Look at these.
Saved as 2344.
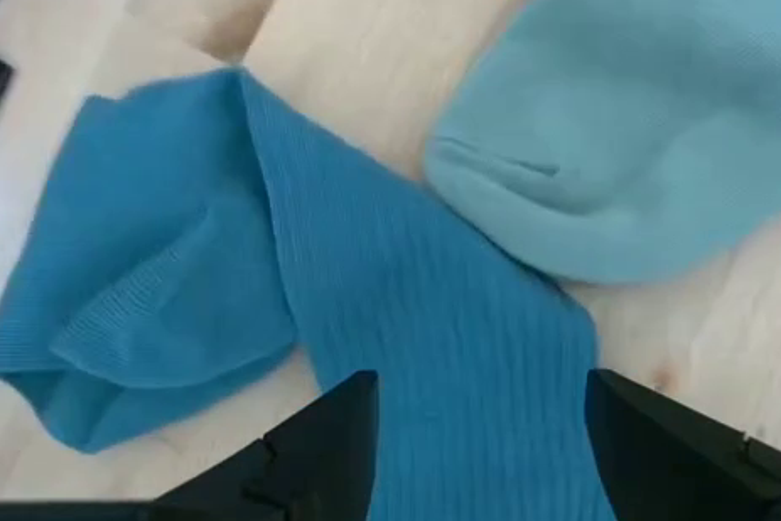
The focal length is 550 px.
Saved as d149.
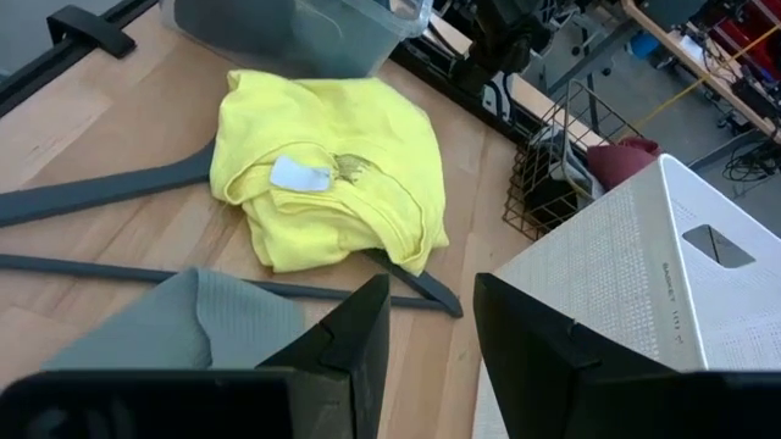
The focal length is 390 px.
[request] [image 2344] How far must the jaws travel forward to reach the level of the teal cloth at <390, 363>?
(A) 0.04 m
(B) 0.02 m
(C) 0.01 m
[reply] A
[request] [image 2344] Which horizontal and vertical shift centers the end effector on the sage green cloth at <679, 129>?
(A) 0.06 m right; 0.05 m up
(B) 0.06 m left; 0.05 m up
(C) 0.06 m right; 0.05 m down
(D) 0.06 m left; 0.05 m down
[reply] A
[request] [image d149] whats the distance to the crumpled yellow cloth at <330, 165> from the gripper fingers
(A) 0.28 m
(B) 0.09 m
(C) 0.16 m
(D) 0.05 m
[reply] A
